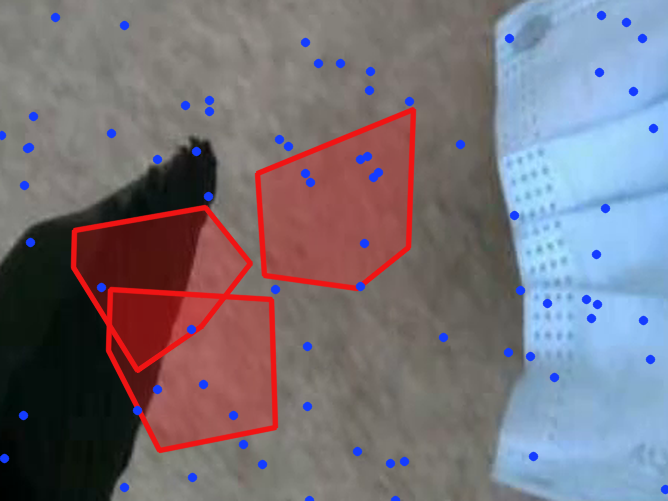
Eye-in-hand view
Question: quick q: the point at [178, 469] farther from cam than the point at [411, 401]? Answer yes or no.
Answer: Yes.

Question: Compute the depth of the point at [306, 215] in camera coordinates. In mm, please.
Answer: 169mm.

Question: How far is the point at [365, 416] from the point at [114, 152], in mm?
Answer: 77mm.

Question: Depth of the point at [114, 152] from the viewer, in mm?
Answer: 184mm.

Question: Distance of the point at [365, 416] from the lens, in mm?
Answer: 172mm.

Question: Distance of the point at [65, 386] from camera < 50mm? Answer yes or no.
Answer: No.

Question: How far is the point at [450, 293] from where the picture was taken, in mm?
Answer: 160mm.

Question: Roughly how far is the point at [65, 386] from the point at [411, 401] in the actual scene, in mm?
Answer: 95mm.

